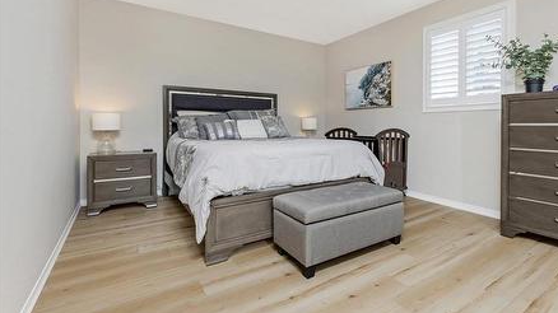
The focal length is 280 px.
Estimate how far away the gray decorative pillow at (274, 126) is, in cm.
359.3
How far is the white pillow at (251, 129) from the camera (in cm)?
338.9
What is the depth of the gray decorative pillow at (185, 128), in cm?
329.8
